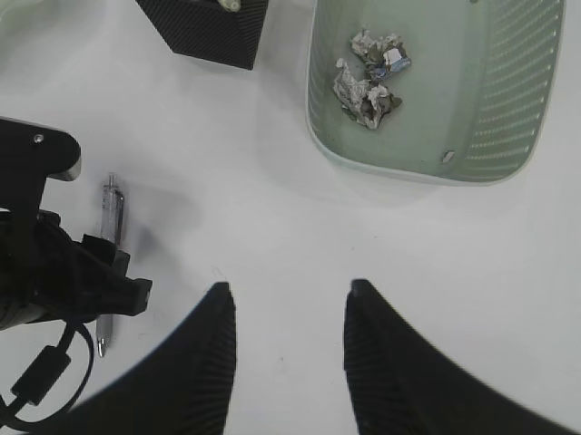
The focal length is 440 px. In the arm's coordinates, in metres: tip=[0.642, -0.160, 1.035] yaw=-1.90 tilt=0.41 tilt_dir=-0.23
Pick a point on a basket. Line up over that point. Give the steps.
Basket: pixel (475, 90)
Going straight down, the gripper lands at: (295, 225)
Offset right in the picture ≈ 0.150 m
Offset up in the picture ≈ 0.112 m
Picture right, in the arm's axes = (cos(yaw), sin(yaw)) = (cos(-1.90), sin(-1.90)) = (-0.323, -0.946)
Picture up, in the arm's axes = (-sin(yaw), cos(yaw)) = (0.946, -0.323)
Move = offset right * picture right + offset up * picture up = 0.150 * (-0.323, -0.946) + 0.112 * (0.946, -0.323) = (0.058, -0.178) m
New position = tip + move = (0.642, -0.160) + (0.058, -0.178) = (0.700, -0.338) m
Length of the move = sqrt(0.058^2 + (-0.178)^2) = 0.187 m
Already lined up (within 0.02 m)? 0.187 >= 0.02, so no
